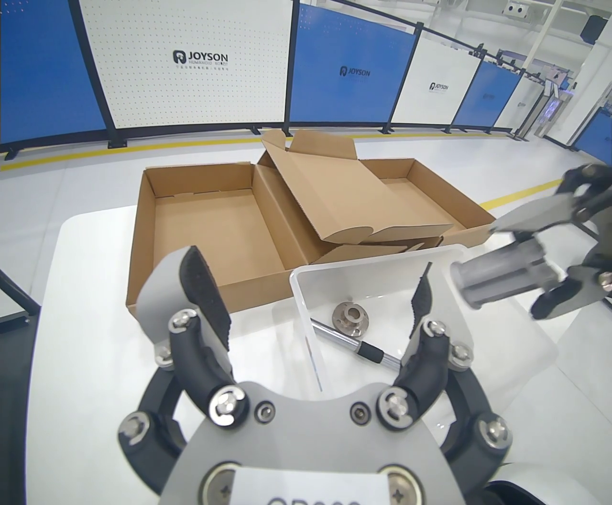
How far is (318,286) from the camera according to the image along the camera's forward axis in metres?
0.322

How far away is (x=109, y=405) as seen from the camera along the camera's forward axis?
0.252m

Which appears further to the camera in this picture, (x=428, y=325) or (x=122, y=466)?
(x=122, y=466)

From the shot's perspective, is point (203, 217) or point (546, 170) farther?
point (546, 170)

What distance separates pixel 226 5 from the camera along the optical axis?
4.276ft

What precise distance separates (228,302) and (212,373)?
25.9 centimetres

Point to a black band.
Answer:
[370, 353]

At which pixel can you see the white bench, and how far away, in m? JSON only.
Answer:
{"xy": [81, 311], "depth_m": 0.320}

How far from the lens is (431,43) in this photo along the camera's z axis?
209.9cm

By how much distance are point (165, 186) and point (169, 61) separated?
1567mm

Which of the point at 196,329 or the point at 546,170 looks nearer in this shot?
the point at 196,329

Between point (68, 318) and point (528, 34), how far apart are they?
503.2cm

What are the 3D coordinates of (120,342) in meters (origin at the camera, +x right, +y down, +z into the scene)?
(-0.248, 0.120, 0.300)

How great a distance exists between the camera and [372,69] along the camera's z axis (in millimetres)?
2009

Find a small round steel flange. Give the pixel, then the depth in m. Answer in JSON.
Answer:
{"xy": [352, 318], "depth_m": 0.344}

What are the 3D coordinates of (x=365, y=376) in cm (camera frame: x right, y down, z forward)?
(8.5, 16.4, 30.6)

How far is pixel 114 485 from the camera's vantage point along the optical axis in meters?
0.205

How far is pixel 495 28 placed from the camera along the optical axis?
2.419 metres

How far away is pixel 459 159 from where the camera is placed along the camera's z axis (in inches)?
104.18

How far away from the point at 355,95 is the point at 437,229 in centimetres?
232.7
